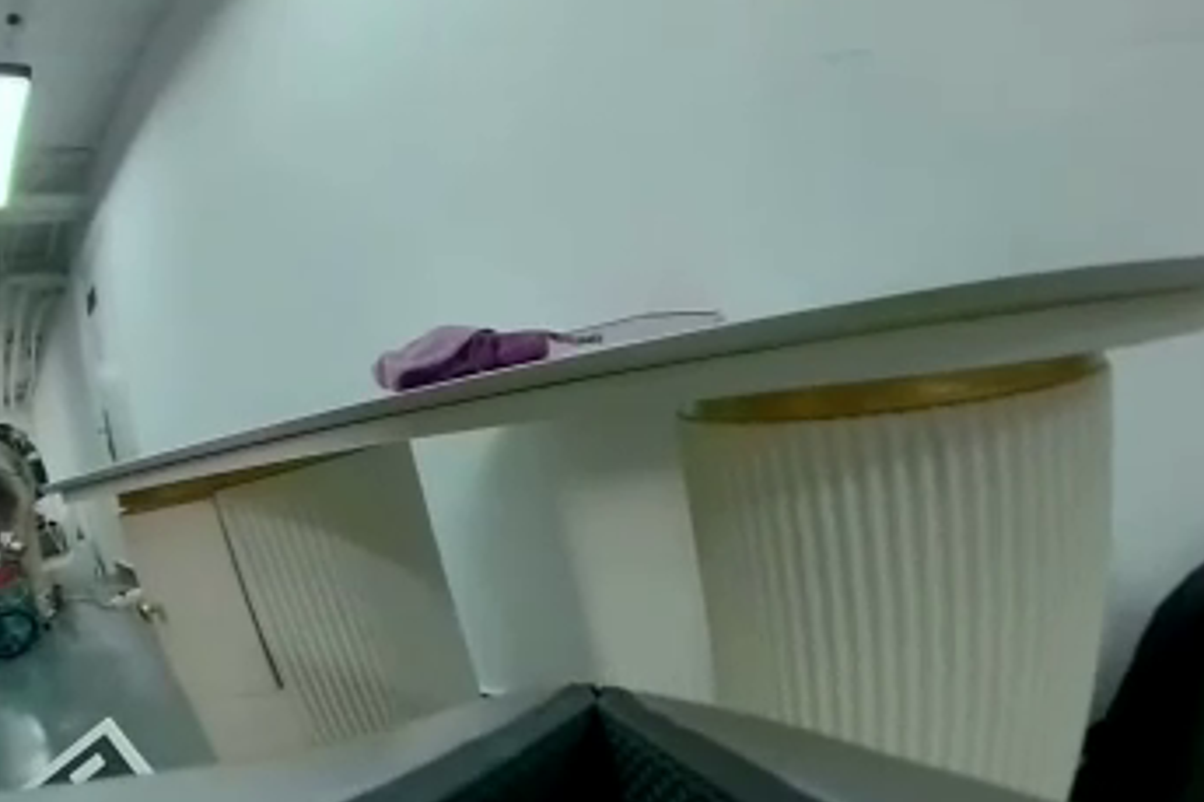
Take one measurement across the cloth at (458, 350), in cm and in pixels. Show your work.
Physical size ≈ 12.9 cm
Edge pixels: (374, 370), (545, 331)
Apparent size = √((545 - 374)² + (370 - 331)²) = 175 px
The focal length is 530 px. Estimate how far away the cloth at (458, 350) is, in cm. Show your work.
Depth = focal length × physical size / apparent size = 530 × 12.9 / 175 = 39.1 cm
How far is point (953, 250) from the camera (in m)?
0.494
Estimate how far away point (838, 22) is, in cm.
48.8
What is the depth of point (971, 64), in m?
0.434
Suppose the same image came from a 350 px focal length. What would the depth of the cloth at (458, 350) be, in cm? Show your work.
Depth = focal length × physical size / apparent size = 350 × 12.9 / 175 = 25.8 cm
